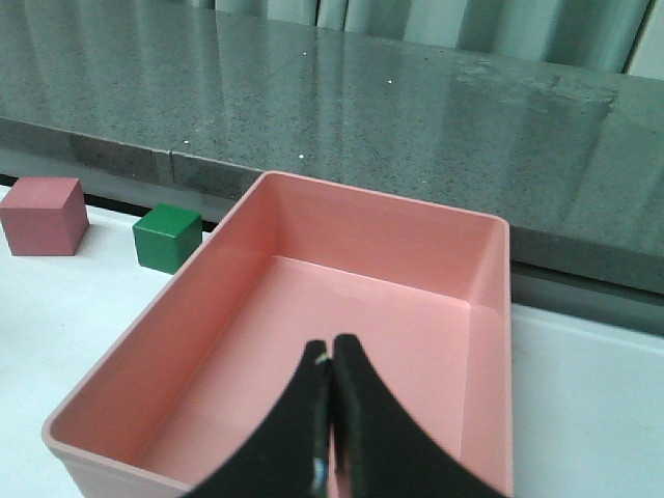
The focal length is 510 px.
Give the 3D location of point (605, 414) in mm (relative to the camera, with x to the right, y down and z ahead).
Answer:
(220, 144, 418)

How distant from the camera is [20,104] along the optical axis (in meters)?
0.595

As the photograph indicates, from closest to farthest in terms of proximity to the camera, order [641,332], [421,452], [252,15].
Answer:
[421,452] < [641,332] < [252,15]

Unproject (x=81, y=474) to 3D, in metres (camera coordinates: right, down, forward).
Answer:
(-0.132, 0.122, 0.265)

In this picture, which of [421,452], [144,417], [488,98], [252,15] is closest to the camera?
[421,452]

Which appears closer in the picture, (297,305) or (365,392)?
(365,392)

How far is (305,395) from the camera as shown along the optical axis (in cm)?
8.7

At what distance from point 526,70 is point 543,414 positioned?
681 mm

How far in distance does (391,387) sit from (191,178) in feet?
0.982

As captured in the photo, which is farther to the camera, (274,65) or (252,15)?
(252,15)

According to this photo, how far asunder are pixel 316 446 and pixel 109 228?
560mm

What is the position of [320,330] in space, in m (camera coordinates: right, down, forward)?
(-0.014, 0.083, 0.458)

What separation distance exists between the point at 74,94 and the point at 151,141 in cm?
17.1

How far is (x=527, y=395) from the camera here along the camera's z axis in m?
0.428

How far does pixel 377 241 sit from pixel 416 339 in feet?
0.337

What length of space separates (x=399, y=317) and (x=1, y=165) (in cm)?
49.9

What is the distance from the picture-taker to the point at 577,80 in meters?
0.878

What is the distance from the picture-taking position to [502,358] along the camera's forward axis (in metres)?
0.335

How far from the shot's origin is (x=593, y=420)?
16.21 inches

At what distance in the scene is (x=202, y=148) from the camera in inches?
21.32

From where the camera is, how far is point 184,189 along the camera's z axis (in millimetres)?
550

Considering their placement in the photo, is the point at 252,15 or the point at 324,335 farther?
the point at 252,15

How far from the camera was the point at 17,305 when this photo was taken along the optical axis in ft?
1.531
